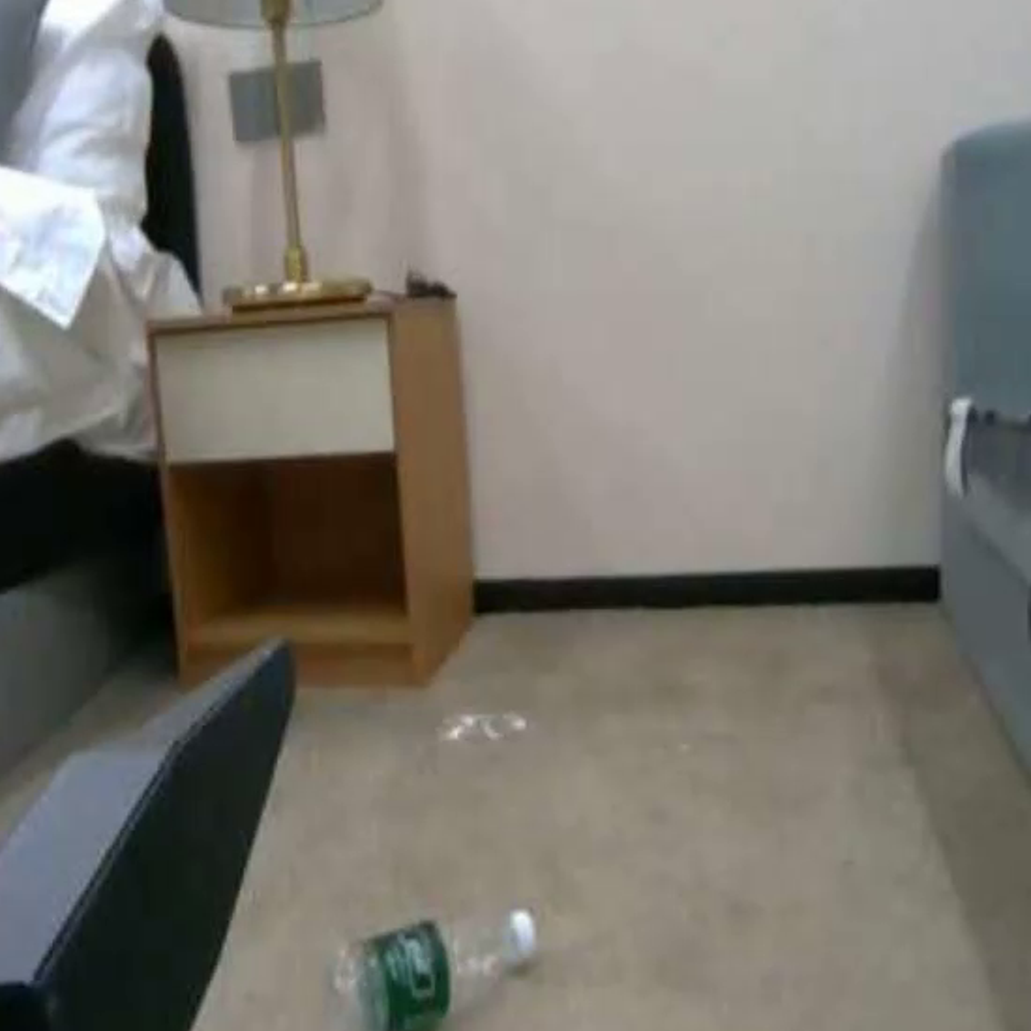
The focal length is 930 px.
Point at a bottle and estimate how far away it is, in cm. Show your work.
Location: (428, 975)
Opposite edges: (352, 1008), (537, 928)
Apparent size = √((537 − 352)² + (1008 − 928)²) = 202 px
Actual size ≈ 16.3 cm
Distance = focal length × actual size ÷ apparent size = 930 × 16.3 ÷ 202 = 75.0 cm
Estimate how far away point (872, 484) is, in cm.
157.1
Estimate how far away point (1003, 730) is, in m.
1.14
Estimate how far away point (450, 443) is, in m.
1.56
